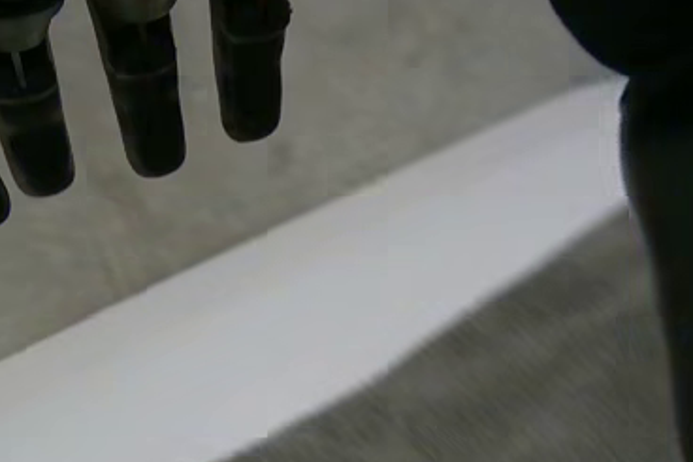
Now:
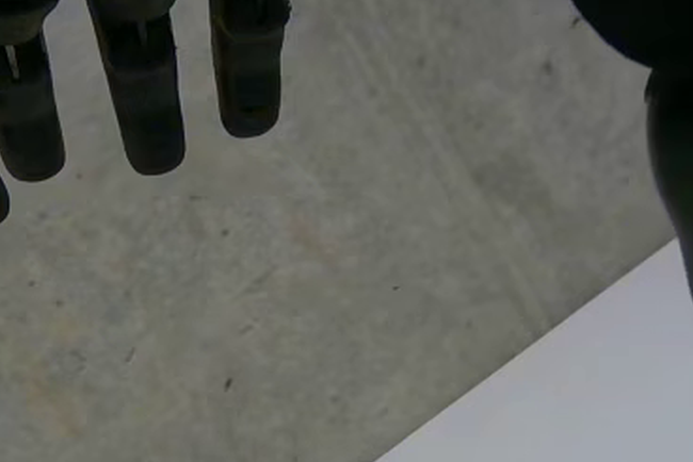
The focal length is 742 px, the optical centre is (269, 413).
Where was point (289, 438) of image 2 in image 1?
out of view
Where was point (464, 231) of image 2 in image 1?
[75, 216]
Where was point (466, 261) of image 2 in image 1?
[73, 238]
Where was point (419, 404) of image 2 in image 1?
[21, 334]
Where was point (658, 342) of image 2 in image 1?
[158, 330]
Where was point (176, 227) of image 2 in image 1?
out of view
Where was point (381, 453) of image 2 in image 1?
out of view
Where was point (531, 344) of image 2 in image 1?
[113, 305]
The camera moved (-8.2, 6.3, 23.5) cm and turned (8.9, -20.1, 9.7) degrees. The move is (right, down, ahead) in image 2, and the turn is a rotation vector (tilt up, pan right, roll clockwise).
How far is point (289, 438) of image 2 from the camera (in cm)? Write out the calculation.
Match in image 1: out of view, so can't triangulate
Depth by eye ≈ 49.4 cm
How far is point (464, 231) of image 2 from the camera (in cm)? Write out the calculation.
Match in image 1: (75, 216)
Lens distortion: small
Corrected for the turn = (75, 216) rotated by (-8.9, 20.1, -9.7) degrees = (322, 352)
Disparity in x = 322 - 464 = -142 px
Pixels from centre = 322 - 269 = 53 px
Depth = (focal length · move right - pixels from centre · move ahead) / disparity = (742 · (-8.2) - 53 · 23.5) / (-142) = (-6084.4 - 1245.5) / (-142) = -7329.9 / (-142) = 51.6 cm
